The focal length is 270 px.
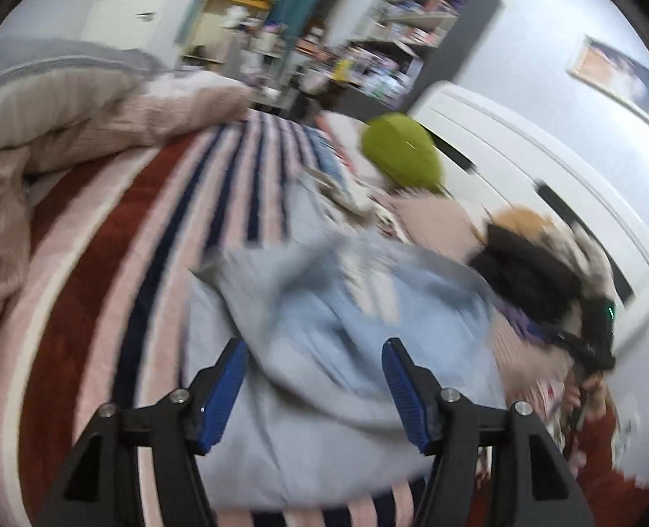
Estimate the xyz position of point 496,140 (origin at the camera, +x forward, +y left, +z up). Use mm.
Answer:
(889, -742, 532)

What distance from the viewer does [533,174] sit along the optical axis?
738 millimetres

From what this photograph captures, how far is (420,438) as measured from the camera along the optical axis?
0.065 m

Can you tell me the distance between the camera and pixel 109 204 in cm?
32.1

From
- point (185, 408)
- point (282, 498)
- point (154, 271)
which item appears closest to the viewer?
point (185, 408)

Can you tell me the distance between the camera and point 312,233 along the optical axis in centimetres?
48.0

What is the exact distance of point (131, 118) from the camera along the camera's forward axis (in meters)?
0.387

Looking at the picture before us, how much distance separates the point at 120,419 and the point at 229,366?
0.155 ft

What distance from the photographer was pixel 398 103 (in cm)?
134.6

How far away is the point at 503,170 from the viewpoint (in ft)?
2.807

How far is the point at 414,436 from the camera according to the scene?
0.228 feet

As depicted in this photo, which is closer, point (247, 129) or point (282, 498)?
point (282, 498)

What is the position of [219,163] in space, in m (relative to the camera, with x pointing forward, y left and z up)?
(0.566, 0.244, 0.236)

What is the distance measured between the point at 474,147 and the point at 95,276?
1.325 m

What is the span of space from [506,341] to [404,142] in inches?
27.93

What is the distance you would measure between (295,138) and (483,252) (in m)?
0.773

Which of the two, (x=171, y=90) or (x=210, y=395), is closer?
(x=210, y=395)

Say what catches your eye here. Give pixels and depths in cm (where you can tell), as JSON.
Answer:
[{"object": "large light blue-grey garment", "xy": [343, 327]}, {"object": "green cushion", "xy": [402, 152], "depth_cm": 84.8}, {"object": "striped bed cover", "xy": [111, 248], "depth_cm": 27.8}, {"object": "white headboard", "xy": [535, 182], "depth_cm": 73.2}]
